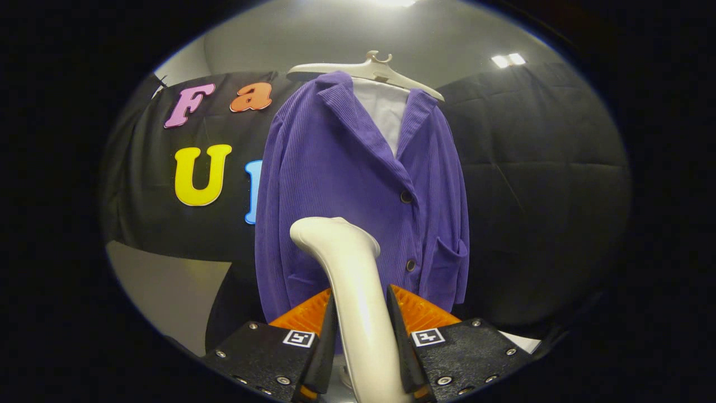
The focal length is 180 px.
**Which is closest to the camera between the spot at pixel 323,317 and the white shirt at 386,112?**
The spot at pixel 323,317, it seems.

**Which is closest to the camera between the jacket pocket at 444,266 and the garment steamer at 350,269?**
The garment steamer, it seems.

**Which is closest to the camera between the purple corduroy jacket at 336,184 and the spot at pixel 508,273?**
The purple corduroy jacket at 336,184, it seems.

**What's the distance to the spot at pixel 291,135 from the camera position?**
Looks like 23.0 centimetres.

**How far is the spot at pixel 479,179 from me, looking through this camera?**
Its depth is about 64.9 centimetres.

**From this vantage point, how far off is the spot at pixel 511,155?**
Around 50.7 centimetres.

